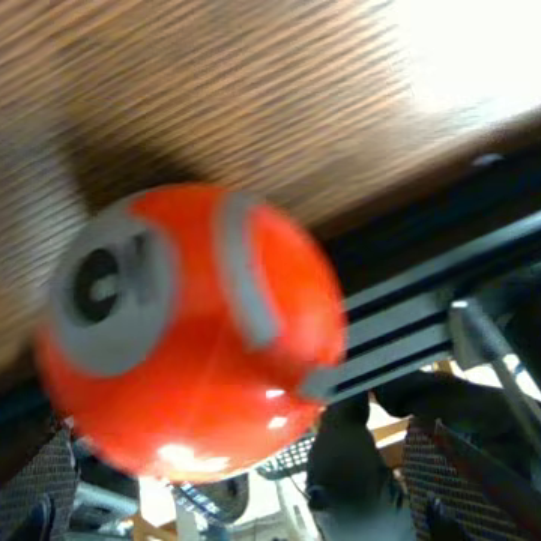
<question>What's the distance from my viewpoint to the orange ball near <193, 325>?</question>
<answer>The camera sees the orange ball near <193, 325> at a depth of 7.4 cm.</answer>
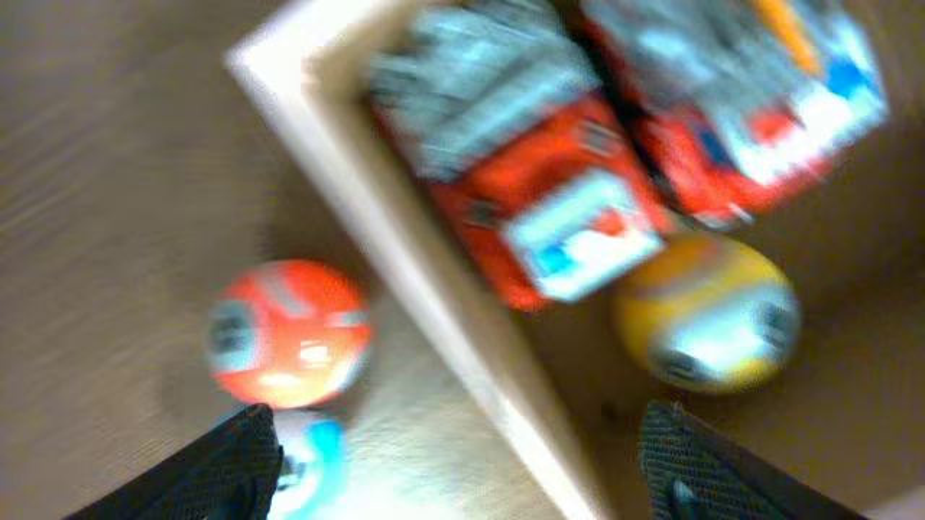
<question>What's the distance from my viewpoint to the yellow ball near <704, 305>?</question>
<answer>The camera sees the yellow ball near <704, 305> at a depth of 15.5 cm.</answer>
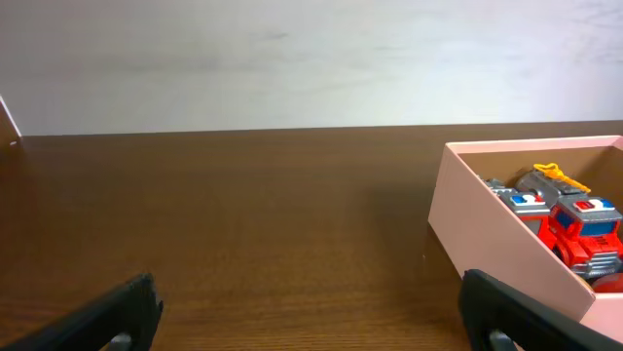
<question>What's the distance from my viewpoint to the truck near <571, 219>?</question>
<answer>The camera sees the truck near <571, 219> at a depth of 27.6 cm.</answer>
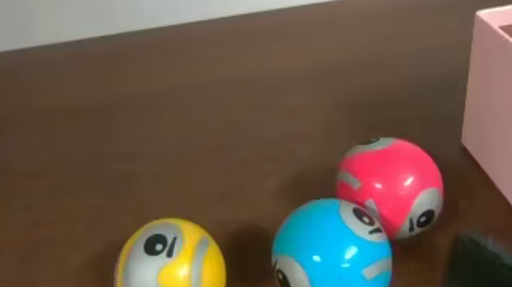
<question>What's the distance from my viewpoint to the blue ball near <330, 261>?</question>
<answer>The camera sees the blue ball near <330, 261> at a depth of 23.3 cm.</answer>
